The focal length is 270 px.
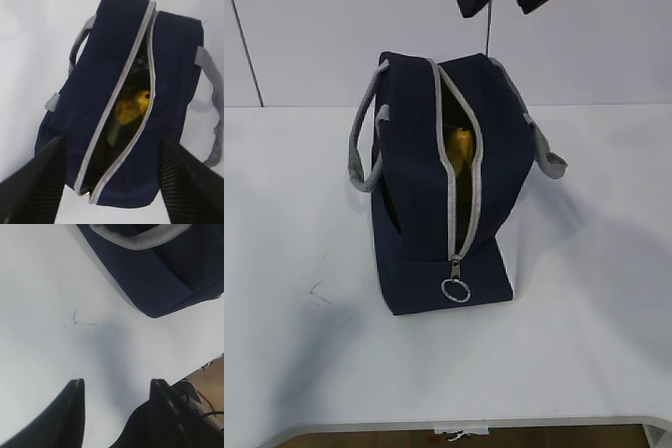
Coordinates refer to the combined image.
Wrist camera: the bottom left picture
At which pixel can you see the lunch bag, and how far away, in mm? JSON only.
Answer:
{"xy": [184, 260], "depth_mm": 246}

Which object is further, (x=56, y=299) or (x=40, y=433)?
(x=56, y=299)

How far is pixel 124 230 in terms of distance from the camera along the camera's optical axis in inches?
10.13

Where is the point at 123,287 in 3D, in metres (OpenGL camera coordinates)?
(0.015, 0.064, -0.349)

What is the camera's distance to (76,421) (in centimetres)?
9.7

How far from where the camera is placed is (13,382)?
0.347 meters

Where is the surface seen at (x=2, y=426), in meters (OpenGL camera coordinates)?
(-0.137, -0.112, -0.343)

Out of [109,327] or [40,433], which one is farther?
[109,327]

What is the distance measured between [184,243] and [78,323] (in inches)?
7.34

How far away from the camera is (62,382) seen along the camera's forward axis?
1.190 ft

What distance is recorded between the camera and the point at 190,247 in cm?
23.1

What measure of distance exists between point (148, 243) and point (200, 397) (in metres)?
1.177

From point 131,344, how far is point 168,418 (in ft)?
0.984

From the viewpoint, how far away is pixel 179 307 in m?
0.312

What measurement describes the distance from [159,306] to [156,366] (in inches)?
4.35

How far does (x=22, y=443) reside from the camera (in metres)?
0.071

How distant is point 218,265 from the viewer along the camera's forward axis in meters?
0.222

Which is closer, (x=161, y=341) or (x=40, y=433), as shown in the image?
(x=40, y=433)
